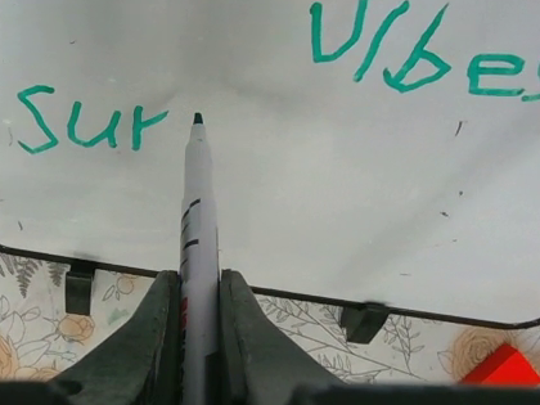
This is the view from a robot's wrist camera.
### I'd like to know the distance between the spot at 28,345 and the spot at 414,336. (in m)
0.221

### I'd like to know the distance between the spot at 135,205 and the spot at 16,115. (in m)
0.064

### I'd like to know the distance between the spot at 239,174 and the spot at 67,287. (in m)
0.109

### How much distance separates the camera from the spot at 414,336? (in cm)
33.5

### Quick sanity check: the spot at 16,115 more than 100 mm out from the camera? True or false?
True

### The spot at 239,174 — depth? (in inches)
8.7

